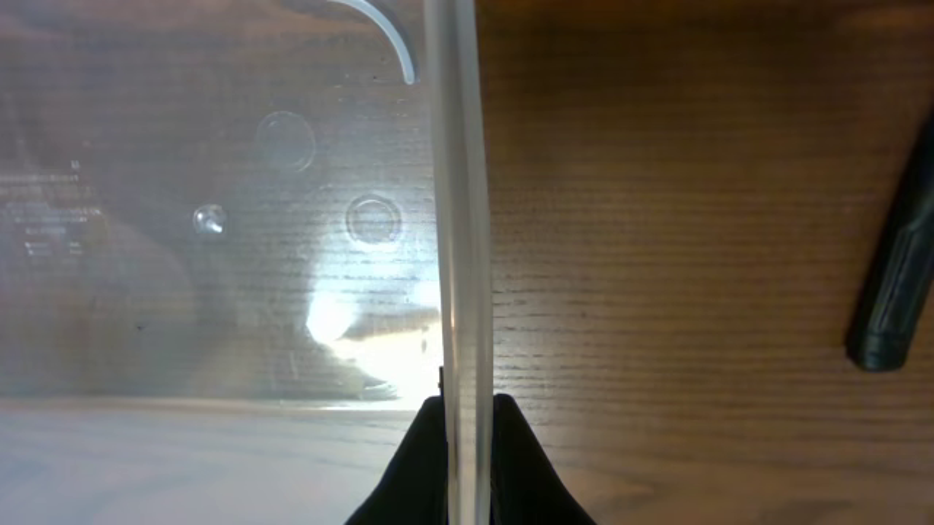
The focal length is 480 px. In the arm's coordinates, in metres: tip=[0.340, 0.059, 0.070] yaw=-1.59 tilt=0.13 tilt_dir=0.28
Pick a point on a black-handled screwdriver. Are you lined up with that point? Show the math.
Black-handled screwdriver: pixel (896, 286)
Going straight down, the gripper lands at: (472, 287)
Error right in the picture ≈ 0.142 m
Error up in the picture ≈ 0.007 m
Picture right, in the arm's axes = (cos(yaw), sin(yaw)) = (cos(-1.59), sin(-1.59)) = (-0.019, -1.000)
Picture up, in the arm's axes = (-sin(yaw), cos(yaw)) = (1.000, -0.019)
Move = error right × picture right + error up × picture up = 0.142 × (-0.019, -1.000) + 0.007 × (1.000, -0.019) = (0.004, -0.142) m
Goal = tip + move = (0.340, 0.059) + (0.004, -0.142) = (0.344, -0.083) m
Distance to move = √(0.004² + (-0.142)²) = 0.142 m
Lined up (within 0.02 m)? 0.142 ≥ 0.02, so no
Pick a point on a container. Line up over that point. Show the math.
Container: pixel (235, 133)
Going straight down, the gripper lands at: (472, 287)
Error right in the picture ≈ -0.081 m
Error up in the picture ≈ 0.054 m
Picture right, in the arm's axes = (cos(yaw), sin(yaw)) = (cos(-1.59), sin(-1.59)) = (-0.019, -1.000)
Picture up, in the arm's axes = (-sin(yaw), cos(yaw)) = (1.000, -0.019)
Move = error right × picture right + error up × picture up = -0.081 × (-0.019, -1.000) + 0.054 × (1.000, -0.019) = (0.056, 0.080) m
Goal = tip + move = (0.340, 0.059) + (0.056, 0.080) = (0.396, 0.139) m
Distance to move = √(0.056² + 0.080²) = 0.098 m
Lined up already (within 0.02 m)? 0.098 ≥ 0.02, so no
